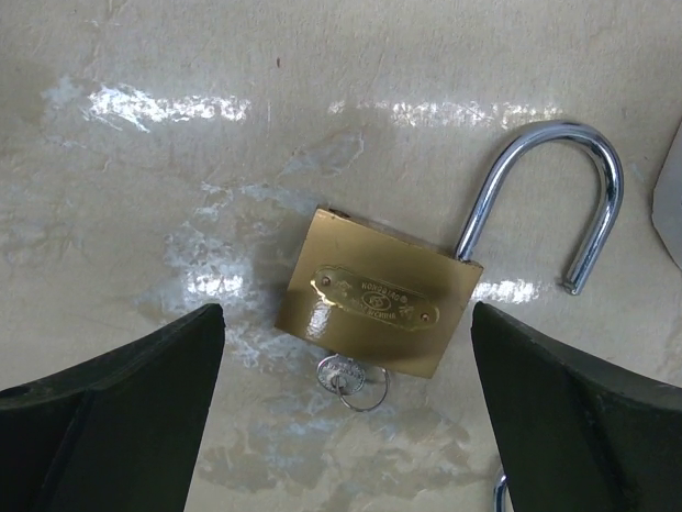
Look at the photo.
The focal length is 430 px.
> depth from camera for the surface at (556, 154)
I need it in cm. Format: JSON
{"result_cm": 16.0}
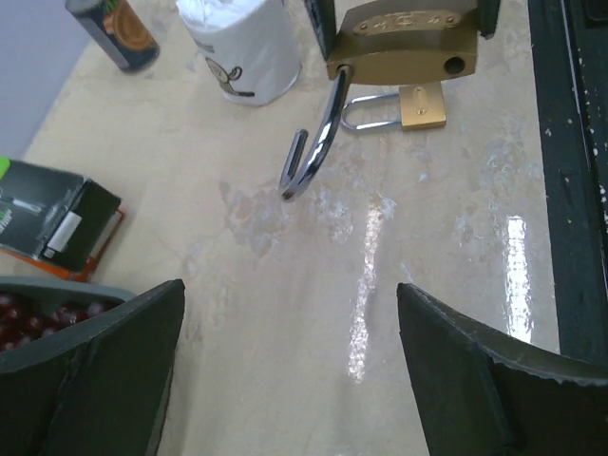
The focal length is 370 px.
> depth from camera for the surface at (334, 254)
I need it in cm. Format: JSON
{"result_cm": 36.0}
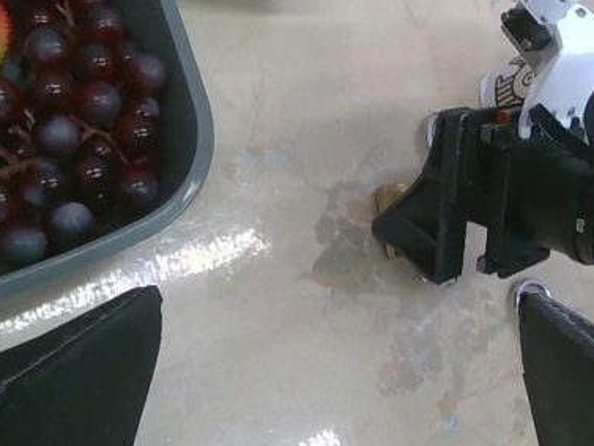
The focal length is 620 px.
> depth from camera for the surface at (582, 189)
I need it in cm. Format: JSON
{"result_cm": 29.3}
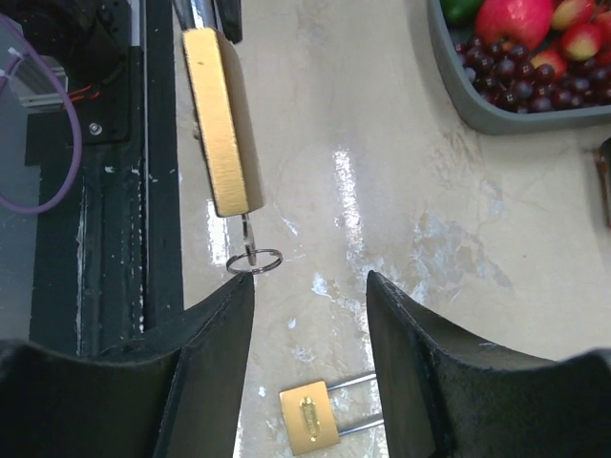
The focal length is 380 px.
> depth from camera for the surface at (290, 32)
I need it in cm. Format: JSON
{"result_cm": 46.7}
